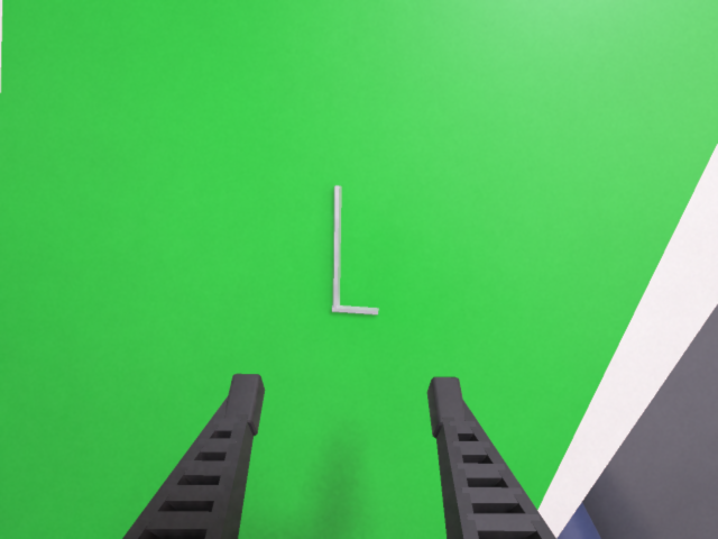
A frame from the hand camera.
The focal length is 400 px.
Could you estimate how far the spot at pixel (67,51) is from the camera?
19.5 cm
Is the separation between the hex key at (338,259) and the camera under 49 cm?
Yes
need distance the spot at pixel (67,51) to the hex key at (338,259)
16.6 cm
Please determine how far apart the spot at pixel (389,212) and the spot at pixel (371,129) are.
4.0 cm
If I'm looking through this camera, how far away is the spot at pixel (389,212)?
19.5 cm
